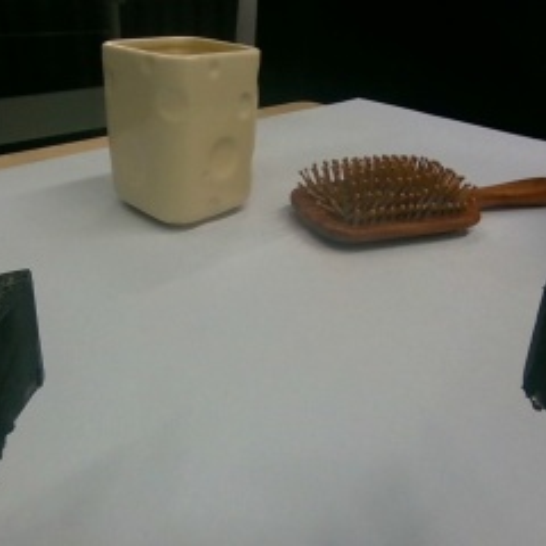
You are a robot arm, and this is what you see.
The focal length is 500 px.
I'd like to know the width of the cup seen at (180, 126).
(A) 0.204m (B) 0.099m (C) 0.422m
B

